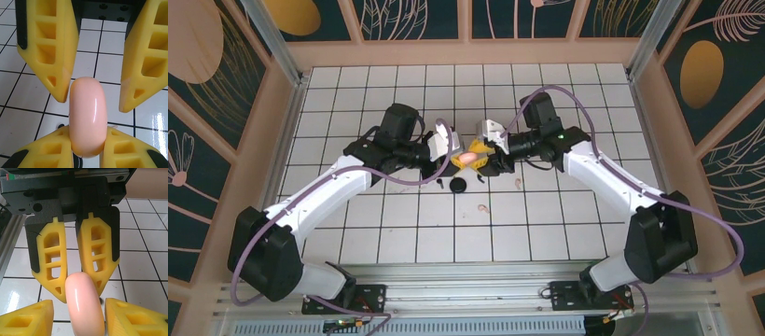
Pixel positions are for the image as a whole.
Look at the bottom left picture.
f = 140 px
how far the case located at (84, 310) from gripper fingers
0.015 m
